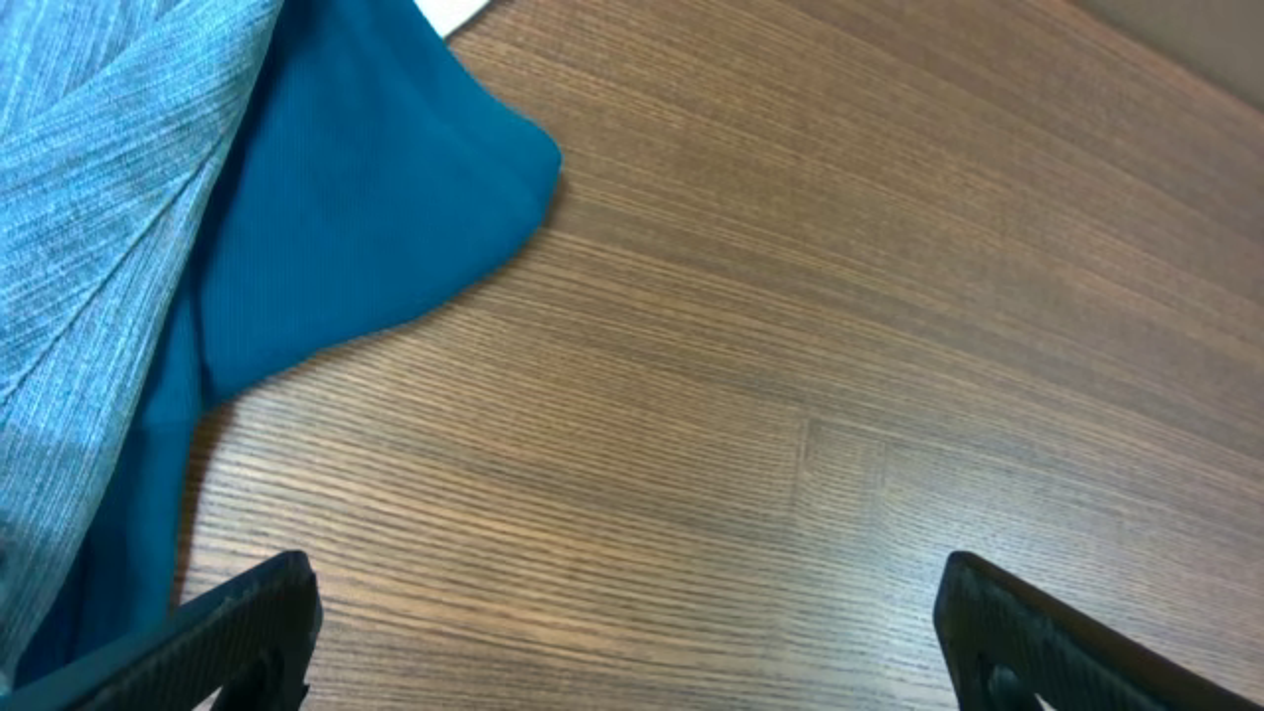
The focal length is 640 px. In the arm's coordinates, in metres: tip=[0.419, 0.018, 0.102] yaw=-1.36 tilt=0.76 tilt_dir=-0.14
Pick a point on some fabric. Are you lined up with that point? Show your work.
Fabric: pixel (129, 72)
Where the gripper would land, going straight down: (514, 548)
Offset right in the picture ~ -0.110 m
Offset up in the picture ~ 0.118 m
Picture right, in the arm's axes = (cos(yaw), sin(yaw)) = (cos(-1.36), sin(-1.36)) = (0.209, -0.978)
Picture up, in the arm's axes = (-sin(yaw), cos(yaw)) = (0.978, 0.209)
Move = offset right * picture right + offset up * picture up = -0.110 * (0.209, -0.978) + 0.118 * (0.978, 0.209) = (0.092, 0.132) m
Target = tip + move = (0.419, 0.018) + (0.092, 0.132) = (0.511, 0.150) m
Length of the move = sqrt(0.092**2 + 0.132**2) = 0.161 m
Lined up (within 0.02 m)? 0.161 >= 0.02, so no
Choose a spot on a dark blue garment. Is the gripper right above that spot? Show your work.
Dark blue garment: pixel (384, 188)
Where the gripper would land, going straight down: (514, 548)
Offset right in the picture ~ -0.049 m
Offset up in the picture ~ 0.109 m
Picture right, in the arm's axes = (cos(yaw), sin(yaw)) = (cos(-1.36), sin(-1.36)) = (0.209, -0.978)
Picture up, in the arm's axes = (-sin(yaw), cos(yaw)) = (0.978, 0.209)
Move = offset right * picture right + offset up * picture up = -0.049 * (0.209, -0.978) + 0.109 * (0.978, 0.209) = (0.096, 0.071) m
Target = tip + move = (0.419, 0.018) + (0.096, 0.071) = (0.515, 0.089) m
Length of the move = sqrt(0.096**2 + 0.071**2) = 0.119 m
Lined up (within 0.02 m)? 0.119 >= 0.02, so no
